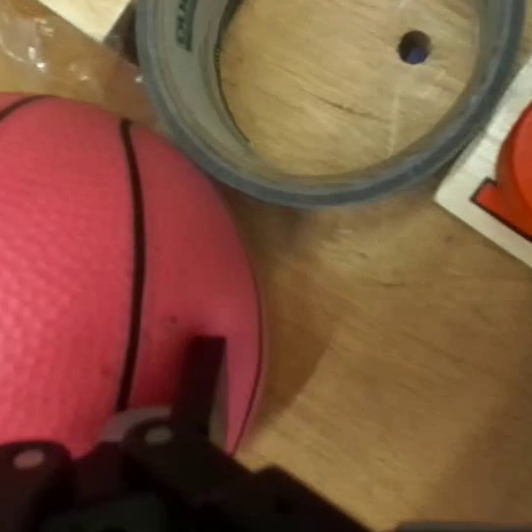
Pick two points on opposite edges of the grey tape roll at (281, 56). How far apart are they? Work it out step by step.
True size: about 8.9 cm
Edge pixels: (138, 56), (514, 56)
Size in pixels = 514 - 138 = 376 px
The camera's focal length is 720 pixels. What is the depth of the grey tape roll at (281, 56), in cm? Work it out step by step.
Depth = focal length * true size / size in pixels = 720 * 8.9 / 376 = 17.0 cm
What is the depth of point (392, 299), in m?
0.22
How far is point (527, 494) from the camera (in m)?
0.22
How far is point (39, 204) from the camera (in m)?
0.14
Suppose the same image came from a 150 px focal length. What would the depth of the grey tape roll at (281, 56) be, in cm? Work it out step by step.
Depth = focal length * true size / size in pixels = 150 * 8.9 / 376 = 3.6 cm
